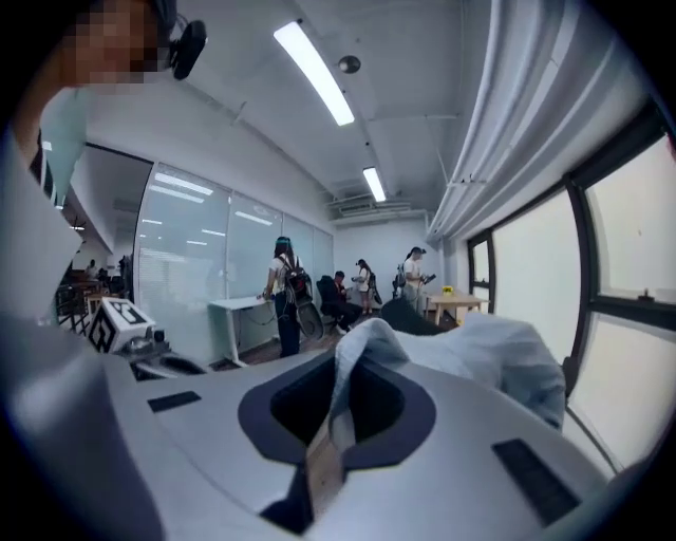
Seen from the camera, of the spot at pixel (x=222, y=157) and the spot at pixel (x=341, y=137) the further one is the spot at pixel (x=341, y=137).
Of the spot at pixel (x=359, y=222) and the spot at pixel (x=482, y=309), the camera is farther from the spot at pixel (x=359, y=222).
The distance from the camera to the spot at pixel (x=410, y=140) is 7 ft.
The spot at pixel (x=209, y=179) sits 5 ft from the camera.
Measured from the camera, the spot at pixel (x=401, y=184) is 11 ft away.
